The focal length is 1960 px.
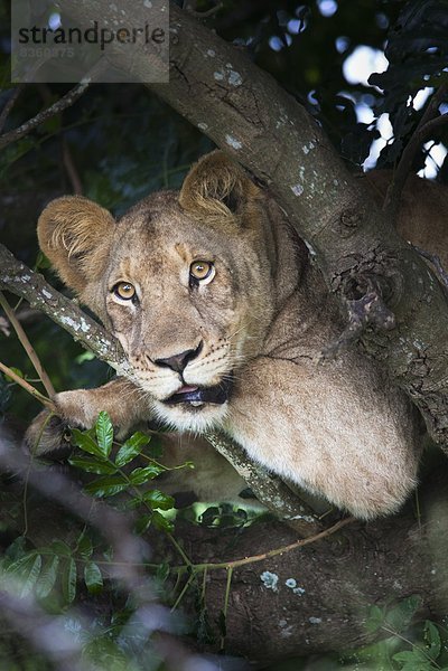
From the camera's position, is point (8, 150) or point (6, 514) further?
point (8, 150)

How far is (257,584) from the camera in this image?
382 inches

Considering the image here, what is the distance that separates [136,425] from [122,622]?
1690mm

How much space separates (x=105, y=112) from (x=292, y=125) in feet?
22.0

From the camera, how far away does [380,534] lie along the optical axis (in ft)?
31.7

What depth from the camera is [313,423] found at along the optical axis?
9281mm

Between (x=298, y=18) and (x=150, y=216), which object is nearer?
(x=150, y=216)

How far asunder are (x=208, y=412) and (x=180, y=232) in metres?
0.91

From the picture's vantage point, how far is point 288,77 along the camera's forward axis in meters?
12.3

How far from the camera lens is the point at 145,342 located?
853 centimetres

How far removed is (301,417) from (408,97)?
1814mm

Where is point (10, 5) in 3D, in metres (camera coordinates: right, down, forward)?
(-1.30, -2.02, 11.98)

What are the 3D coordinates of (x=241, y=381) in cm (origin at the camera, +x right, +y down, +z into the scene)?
(8, 22, 944)

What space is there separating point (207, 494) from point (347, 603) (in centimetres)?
178

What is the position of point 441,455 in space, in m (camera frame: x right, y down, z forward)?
(1.14, 0.63, 10.24)

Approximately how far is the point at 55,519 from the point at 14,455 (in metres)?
0.38

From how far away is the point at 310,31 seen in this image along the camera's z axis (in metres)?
12.8

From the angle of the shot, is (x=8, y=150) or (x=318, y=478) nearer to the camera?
(x=318, y=478)

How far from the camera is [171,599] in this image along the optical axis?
8.96 meters

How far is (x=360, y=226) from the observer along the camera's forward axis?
23.2 ft

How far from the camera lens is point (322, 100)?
11023 millimetres
